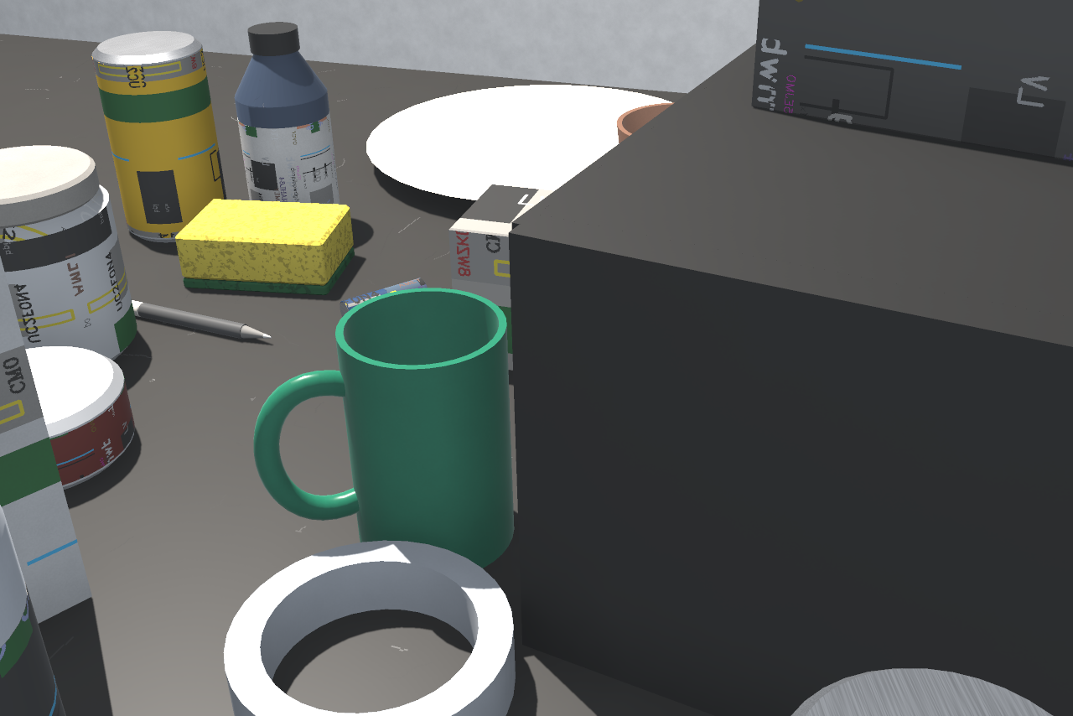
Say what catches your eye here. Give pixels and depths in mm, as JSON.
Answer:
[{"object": "mug", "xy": [412, 423], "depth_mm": 435}, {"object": "can", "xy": [159, 129], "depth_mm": 725}]

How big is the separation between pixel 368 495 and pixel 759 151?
0.198m

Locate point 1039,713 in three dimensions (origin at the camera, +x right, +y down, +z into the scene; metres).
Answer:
(0.112, 0.079, 0.263)

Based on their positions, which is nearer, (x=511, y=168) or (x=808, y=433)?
(x=808, y=433)

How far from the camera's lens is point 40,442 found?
42.7 cm

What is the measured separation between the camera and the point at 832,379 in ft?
1.069

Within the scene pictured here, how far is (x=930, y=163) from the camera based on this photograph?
1.318ft

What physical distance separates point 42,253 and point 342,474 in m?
0.189

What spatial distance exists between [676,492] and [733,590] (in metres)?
0.038

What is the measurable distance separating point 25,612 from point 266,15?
3.992 metres

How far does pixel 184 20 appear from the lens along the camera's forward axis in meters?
4.147

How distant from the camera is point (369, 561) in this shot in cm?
44.6

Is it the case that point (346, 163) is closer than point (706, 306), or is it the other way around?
point (706, 306)

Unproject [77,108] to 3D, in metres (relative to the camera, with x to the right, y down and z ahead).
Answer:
(-0.396, -0.215, 1.016)

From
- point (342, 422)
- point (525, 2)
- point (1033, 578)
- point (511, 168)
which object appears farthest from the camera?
point (525, 2)

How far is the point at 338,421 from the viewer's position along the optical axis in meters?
0.576

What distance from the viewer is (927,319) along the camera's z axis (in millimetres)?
304

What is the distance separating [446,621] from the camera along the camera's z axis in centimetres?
45.0
